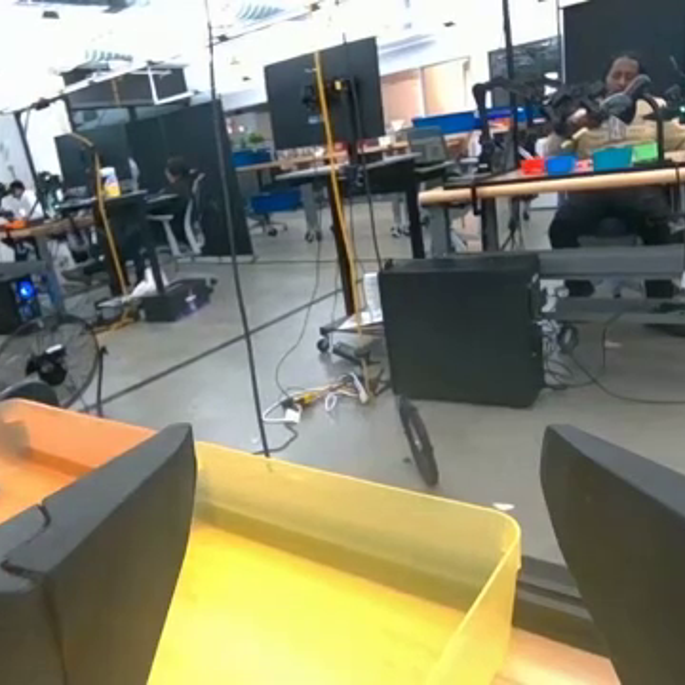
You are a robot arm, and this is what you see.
> From the camera's perspective on the wrist, up or down to point at the yellow bin seen at (339,569)?
down
> How far from the camera would you say the yellow bin seen at (339,569) is (cm)?
approx. 38.3 cm
